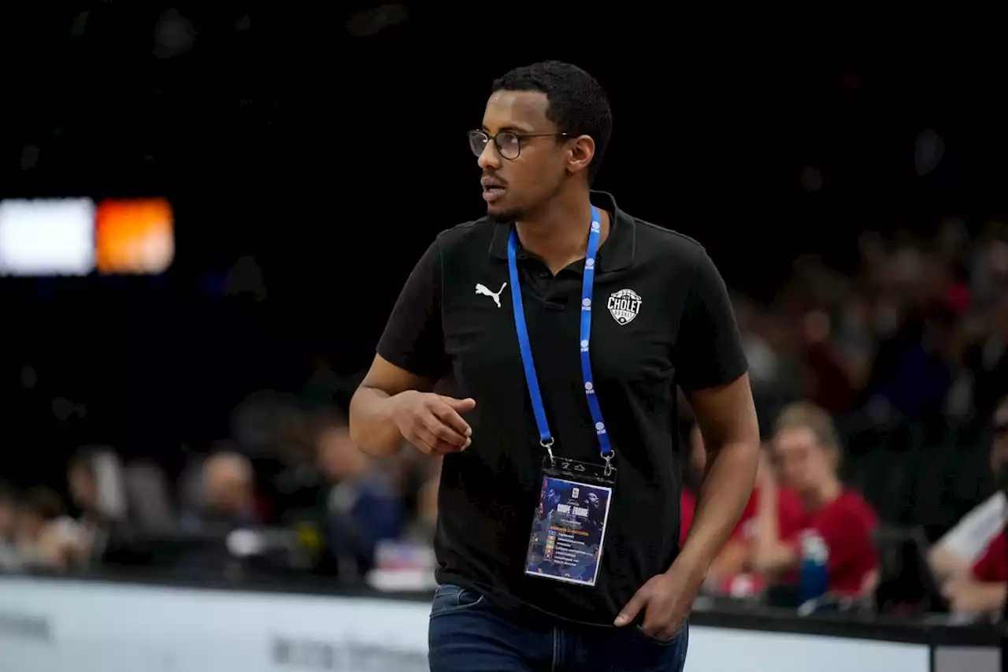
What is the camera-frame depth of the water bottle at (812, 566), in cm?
1043.0
